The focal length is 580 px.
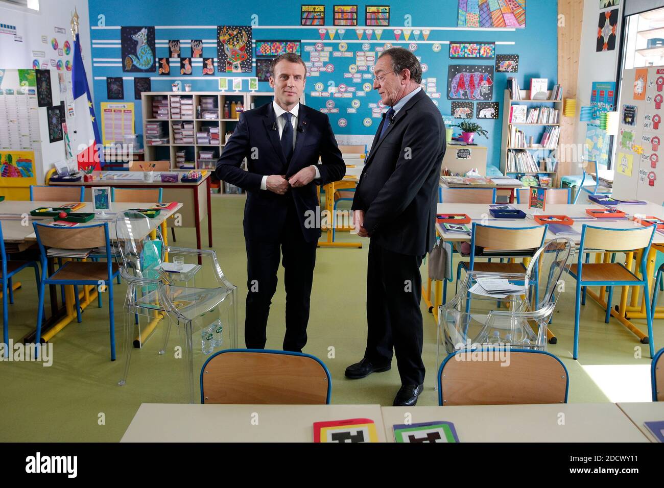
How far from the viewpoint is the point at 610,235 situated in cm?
375

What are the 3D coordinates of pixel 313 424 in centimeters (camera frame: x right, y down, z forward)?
(-5, 54, 175)

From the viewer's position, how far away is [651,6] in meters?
6.73

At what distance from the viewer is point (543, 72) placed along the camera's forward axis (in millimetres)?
8930

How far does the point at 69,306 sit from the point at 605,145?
689 cm

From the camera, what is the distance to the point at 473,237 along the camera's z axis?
12.6 feet

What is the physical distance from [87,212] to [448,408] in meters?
3.60

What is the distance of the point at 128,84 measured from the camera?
361 inches

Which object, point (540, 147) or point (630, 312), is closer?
point (630, 312)

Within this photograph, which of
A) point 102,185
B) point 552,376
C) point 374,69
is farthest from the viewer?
point 102,185

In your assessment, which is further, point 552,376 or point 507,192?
point 507,192

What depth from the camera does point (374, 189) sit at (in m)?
3.10

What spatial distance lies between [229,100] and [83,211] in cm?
509

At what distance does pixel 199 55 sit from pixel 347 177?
407 cm

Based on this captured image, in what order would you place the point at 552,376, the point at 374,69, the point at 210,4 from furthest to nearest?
the point at 210,4, the point at 374,69, the point at 552,376

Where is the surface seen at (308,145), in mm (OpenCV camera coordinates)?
(-129, -547, 3242)

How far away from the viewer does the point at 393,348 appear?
3.81 m

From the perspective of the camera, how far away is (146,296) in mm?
3531

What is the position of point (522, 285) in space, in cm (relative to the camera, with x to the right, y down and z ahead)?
(114, 25, 350)

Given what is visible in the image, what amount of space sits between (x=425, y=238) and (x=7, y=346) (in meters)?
2.88

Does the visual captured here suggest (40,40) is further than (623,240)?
Yes

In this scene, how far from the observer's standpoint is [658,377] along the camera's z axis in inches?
78.7
